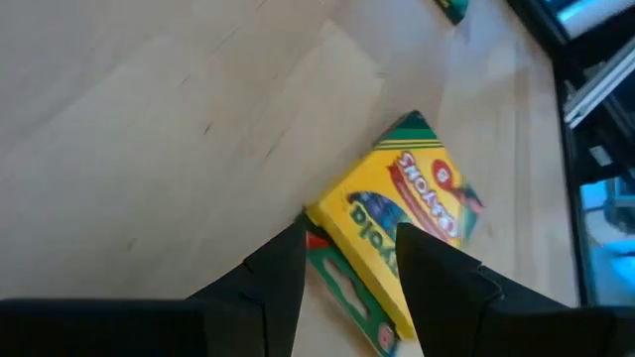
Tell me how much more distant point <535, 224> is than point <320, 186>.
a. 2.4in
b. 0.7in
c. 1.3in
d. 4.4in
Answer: d. 4.4in
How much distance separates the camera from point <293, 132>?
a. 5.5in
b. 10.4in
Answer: a. 5.5in
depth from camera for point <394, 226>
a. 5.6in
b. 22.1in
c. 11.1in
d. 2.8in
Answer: a. 5.6in
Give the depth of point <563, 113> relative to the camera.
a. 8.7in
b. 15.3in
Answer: b. 15.3in
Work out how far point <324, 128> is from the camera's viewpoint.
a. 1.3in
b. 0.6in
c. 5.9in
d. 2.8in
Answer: c. 5.9in
